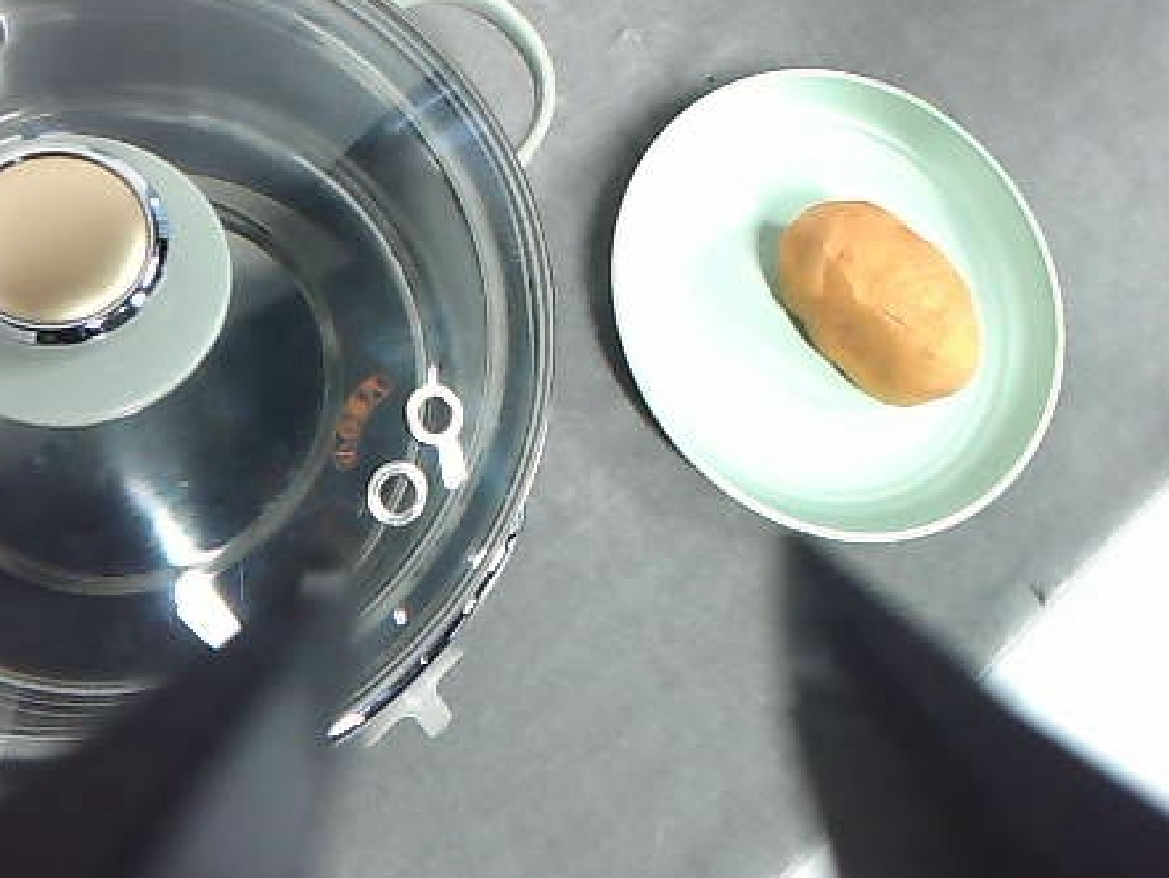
how wide the potato seen at x=884, y=308 is? Round it. Don't use digits.
Answer:
Six centimetres.
What's the span of the potato seen at x=884, y=308 along its longest direction? Round it. Don't use digits.
Answer:
Nine centimetres.
What's the minimum gripper opening that fits around the green plate seen at x=826, y=461? Round it. Don't use digits.
Answer:
Twenty centimetres.
